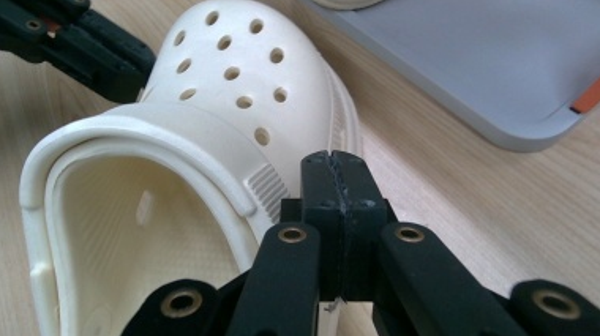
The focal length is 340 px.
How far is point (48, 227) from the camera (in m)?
0.112
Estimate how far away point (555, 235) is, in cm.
15.1
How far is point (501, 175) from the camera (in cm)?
16.9
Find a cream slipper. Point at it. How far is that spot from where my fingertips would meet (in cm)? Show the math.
Where the fingertips would meet: at (329, 182), depth ~ 11.2 cm
Cream slipper: at (157, 182), depth ~ 16.3 cm
Ahead = object depth - fingertip depth = 16.3 - 11.2 = 5.1 cm
Right of the fingertips ~ -7.8 cm
Down from the fingertips ~ 0.3 cm
Distance = sqrt(ahead**2 + right**2 + down**2) = sqrt(5.1**2 + (-7.8)**2 + 0.3**2) = 9.3 cm
